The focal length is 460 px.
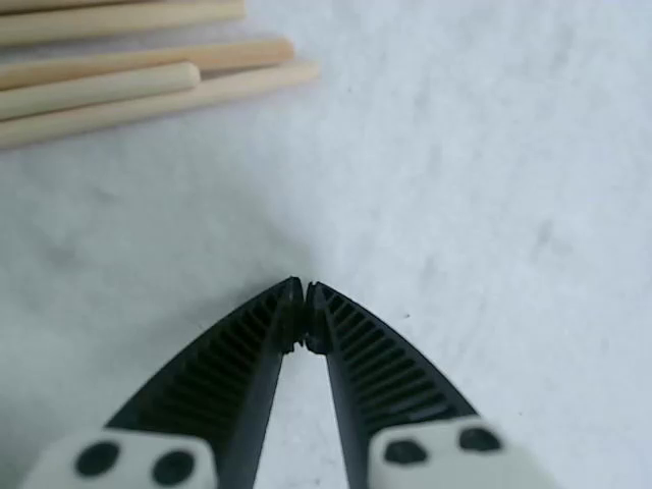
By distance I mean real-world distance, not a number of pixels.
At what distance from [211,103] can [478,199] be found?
93mm

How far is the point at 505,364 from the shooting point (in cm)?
17.5

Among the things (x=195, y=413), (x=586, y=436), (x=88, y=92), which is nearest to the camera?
(x=195, y=413)

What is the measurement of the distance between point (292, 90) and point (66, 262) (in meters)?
0.08

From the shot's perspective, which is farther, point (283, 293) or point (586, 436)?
point (586, 436)

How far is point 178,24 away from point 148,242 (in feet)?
0.19

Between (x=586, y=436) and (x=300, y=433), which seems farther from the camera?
(x=586, y=436)

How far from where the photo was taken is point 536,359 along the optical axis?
7.04 inches

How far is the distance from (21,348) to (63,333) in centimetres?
1.1

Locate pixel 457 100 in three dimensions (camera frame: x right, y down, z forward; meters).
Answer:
(0.040, -0.048, 0.152)

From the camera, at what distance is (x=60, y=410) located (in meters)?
0.13

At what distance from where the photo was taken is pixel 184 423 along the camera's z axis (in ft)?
0.28

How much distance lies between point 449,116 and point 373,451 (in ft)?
0.37

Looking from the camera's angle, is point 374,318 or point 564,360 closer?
point 374,318

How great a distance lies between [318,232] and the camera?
14.4 cm

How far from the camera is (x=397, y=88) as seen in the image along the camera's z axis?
145mm

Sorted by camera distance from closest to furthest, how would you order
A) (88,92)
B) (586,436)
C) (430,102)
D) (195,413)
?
(195,413) → (88,92) → (430,102) → (586,436)

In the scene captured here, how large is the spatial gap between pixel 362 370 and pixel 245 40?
9.3cm

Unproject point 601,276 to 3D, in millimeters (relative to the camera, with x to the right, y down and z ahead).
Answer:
(105, 13, 183)

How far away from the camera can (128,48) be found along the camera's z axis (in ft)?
0.39

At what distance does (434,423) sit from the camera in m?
0.08

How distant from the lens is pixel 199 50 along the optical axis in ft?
0.39

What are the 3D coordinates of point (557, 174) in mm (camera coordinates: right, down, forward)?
(81, -26, 168)
